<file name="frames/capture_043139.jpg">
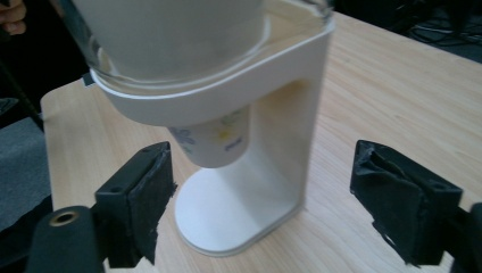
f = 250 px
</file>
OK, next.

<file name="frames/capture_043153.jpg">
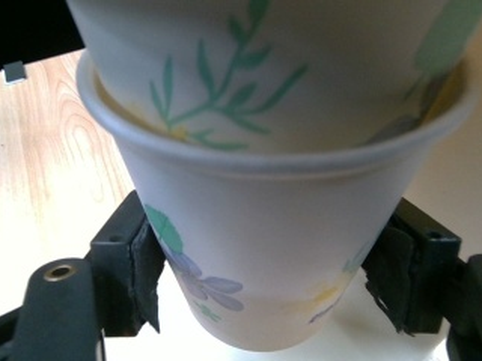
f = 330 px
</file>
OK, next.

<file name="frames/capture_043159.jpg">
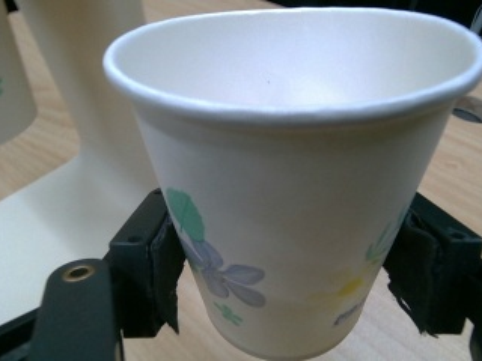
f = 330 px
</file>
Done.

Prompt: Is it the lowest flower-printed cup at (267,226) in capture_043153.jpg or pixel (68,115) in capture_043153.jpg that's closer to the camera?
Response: Looking at the lowest flower-printed cup at (267,226) in capture_043153.jpg and pixel (68,115) in capture_043153.jpg, the camera sits closer to the lowest flower-printed cup at (267,226) in capture_043153.jpg.

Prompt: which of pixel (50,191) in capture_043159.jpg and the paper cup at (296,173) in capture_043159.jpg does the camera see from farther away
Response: Depth comparison of pixel (50,191) in capture_043159.jpg and the paper cup at (296,173) in capture_043159.jpg: the farther is pixel (50,191) in capture_043159.jpg.

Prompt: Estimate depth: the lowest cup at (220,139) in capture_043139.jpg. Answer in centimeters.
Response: Relative to the camera, the lowest cup at (220,139) in capture_043139.jpg sits at a depth of 15.4 cm.

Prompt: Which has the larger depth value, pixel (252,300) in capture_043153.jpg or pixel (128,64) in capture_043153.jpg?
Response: Given pixel (252,300) in capture_043153.jpg and pixel (128,64) in capture_043153.jpg, the farther one from the lens is pixel (252,300) in capture_043153.jpg.

